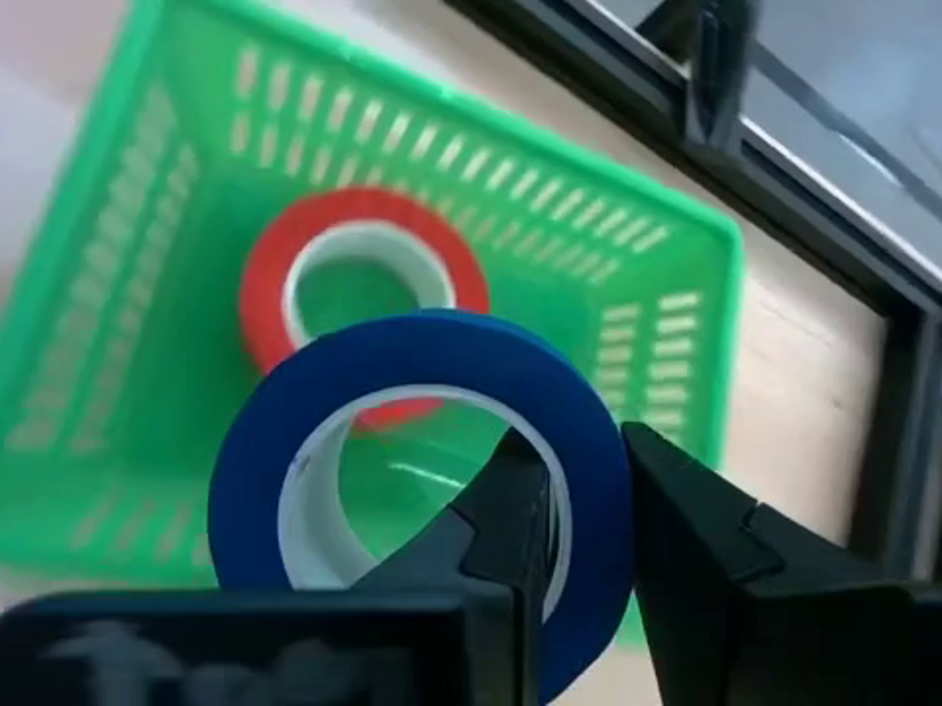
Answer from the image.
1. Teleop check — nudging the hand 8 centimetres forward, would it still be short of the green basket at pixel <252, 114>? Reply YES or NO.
NO
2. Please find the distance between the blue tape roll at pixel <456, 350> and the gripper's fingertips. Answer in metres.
0.034 metres
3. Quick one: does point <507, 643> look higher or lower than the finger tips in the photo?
lower
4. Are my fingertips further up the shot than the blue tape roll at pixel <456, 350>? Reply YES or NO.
NO
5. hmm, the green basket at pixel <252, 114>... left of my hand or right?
left
